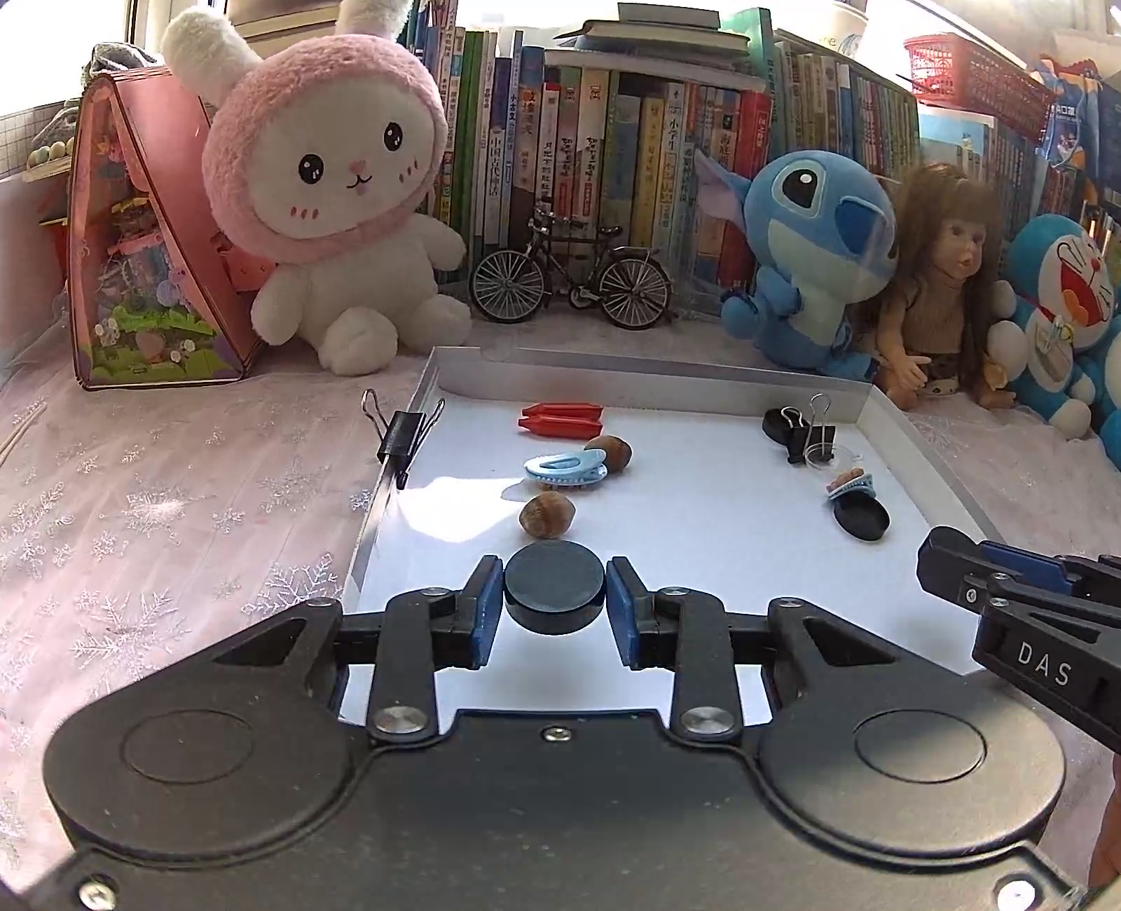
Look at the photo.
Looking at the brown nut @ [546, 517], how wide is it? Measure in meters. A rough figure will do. 0.02
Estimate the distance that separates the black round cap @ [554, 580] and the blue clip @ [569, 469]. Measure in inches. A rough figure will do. 4
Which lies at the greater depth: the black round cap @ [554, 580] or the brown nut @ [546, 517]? brown nut
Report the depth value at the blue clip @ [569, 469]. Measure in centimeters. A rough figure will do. 25
